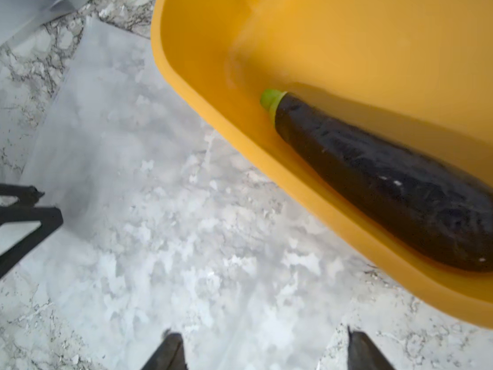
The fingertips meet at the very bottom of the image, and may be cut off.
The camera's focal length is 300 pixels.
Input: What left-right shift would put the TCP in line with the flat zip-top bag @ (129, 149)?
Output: 4.7 inches to the left.
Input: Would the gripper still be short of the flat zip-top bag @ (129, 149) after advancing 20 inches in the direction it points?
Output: No.
